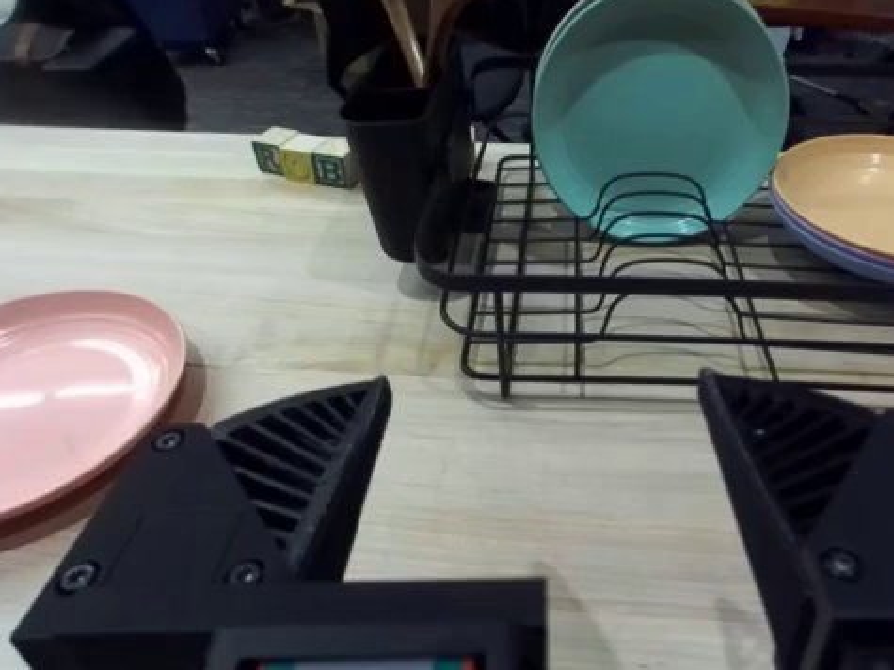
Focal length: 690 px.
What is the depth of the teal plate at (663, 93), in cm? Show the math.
Physical size ≈ 17.5 cm
Edges: (533, 117), (787, 117)
Apparent size = 787 − 533 = 254 px
Depth = focal length × physical size ÷ apparent size = 690 × 17.5 ÷ 254 = 47.5 cm
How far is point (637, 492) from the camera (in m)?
0.345
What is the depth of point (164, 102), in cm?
162.4
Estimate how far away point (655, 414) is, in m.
0.385
